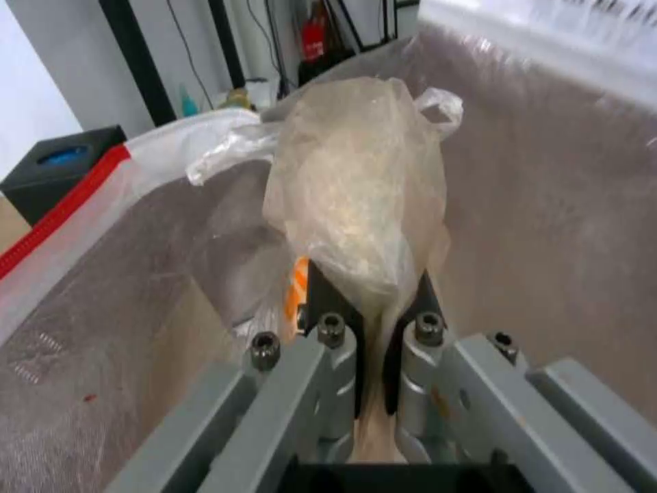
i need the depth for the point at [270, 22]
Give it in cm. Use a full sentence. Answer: The picture puts the point at [270, 22] at a depth of 173.2 cm.
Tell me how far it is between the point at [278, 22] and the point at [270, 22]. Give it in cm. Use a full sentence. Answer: The Euclidean distance from the point at [278, 22] to the point at [270, 22] measures 20.0 cm.
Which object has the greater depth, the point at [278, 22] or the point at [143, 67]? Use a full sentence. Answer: Checking the point at [278, 22] against the point at [143, 67], the farther from the camera turns out to be the point at [278, 22].
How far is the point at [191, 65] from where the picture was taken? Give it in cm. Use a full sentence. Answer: From the lens, the point at [191, 65] is about 109.0 cm away.
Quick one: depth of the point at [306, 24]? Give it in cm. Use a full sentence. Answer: Looking through the camera, the point at [306, 24] is about 250.5 cm away.
